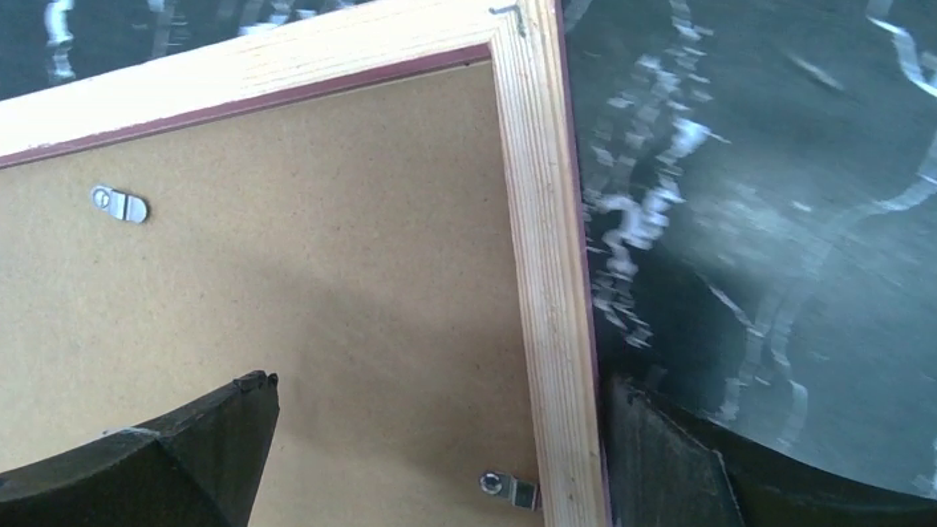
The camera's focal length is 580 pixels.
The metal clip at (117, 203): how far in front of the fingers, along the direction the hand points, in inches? 2.4 inches
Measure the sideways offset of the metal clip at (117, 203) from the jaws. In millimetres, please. left: 101 millimetres
